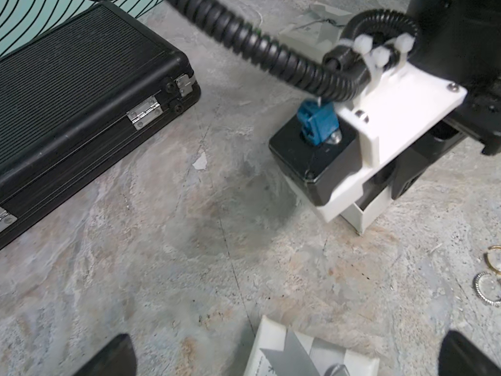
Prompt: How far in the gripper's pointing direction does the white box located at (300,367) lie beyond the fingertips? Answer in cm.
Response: 5.3

